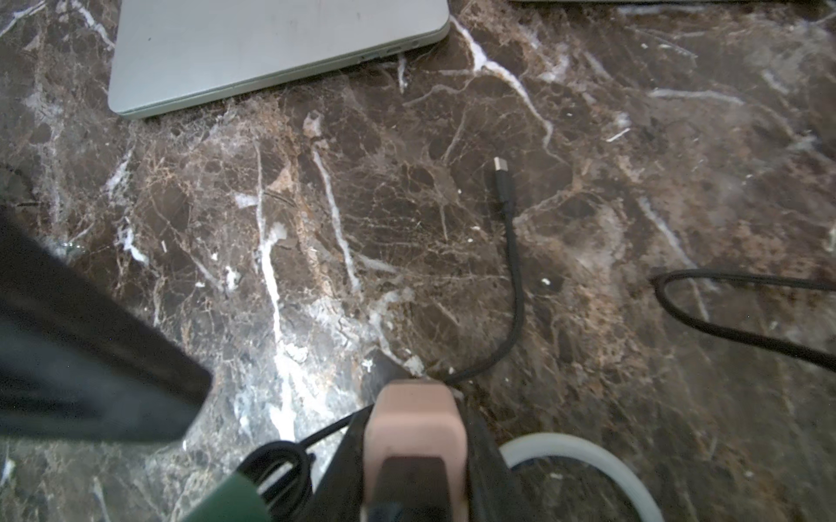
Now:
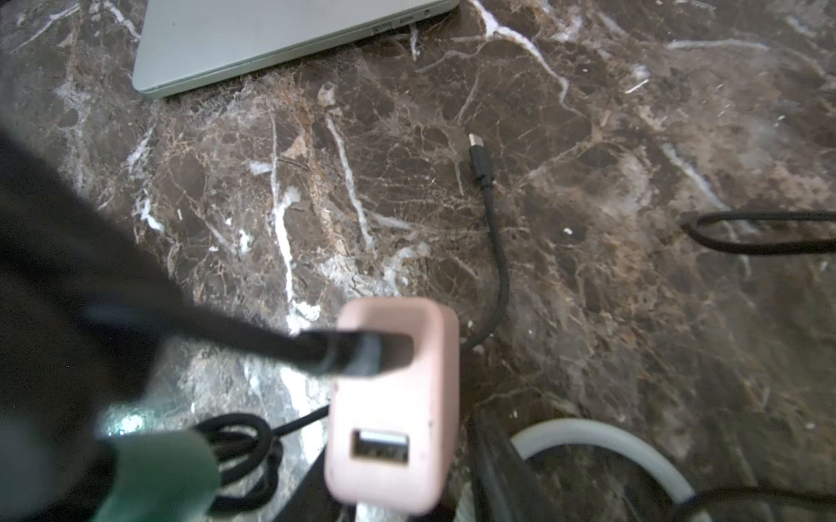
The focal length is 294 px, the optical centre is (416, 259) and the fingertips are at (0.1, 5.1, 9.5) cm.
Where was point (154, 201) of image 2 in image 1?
[137, 230]
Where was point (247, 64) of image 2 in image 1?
[232, 88]
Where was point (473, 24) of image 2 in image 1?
[462, 56]
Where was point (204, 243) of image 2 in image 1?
[190, 278]
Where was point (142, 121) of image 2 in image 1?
[120, 142]
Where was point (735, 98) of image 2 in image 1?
[708, 154]
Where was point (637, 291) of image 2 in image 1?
[606, 344]
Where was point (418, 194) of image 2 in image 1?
[403, 236]
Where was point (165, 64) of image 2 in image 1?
[143, 84]
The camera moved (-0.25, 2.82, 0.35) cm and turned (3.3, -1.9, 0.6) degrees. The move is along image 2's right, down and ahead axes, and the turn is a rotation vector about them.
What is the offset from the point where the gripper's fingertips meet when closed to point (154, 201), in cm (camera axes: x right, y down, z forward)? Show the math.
Match in image 1: (137, 230)
Lens distortion: small
Without the rotation = (137, 230) rotated by (-3.3, 1.9, -0.6) degrees = (156, 250)
Shift in y = 250 - 201 = 49 px
Pixels from centre = 250 - 259 = -9 px
Depth = (focal length · move down - pixels from centre · move ahead) / shift = (294 · 2.82 - (-9) · 0.35) / 49 = (829.08 - (-3.15)) / 49 = 832.23 / 49 = 17.0 cm
Right of the camera ≈ -15.2 cm
Down from the camera ≈ -3.1 cm
From the fingertips = (right, down, depth) - fingertips = (-15.2, -3.1, 17.0) - (0.1, 5.1, 9.5) = (-15.3, -8.2, 7.5) cm
Between the fingers? no
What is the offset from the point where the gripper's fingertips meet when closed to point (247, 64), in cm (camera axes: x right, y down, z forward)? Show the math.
Match in image 1: (232, 88)
Lens distortion: small
Without the rotation = (232, 88) rotated by (-3.3, 1.9, -0.6) degrees = (249, 115)
Shift in y = 115 - 64 = 51 px
Pixels from centre = 115 - 259 = -144 px
Depth = (focal length · move down - pixels from centre · move ahead) / shift = (294 · 2.82 - (-144) · 0.35) / 51 = (829.08 - (-50.4)) / 51 = 879.48 / 51 = 17.2 cm
Right of the camera ≈ -9.9 cm
Down from the camera ≈ -10.7 cm
From the fingertips = (right, down, depth) - fingertips = (-9.9, -10.7, 17.2) - (0.1, 5.1, 9.5) = (-10.0, -15.8, 7.7) cm
Between the fingers? no
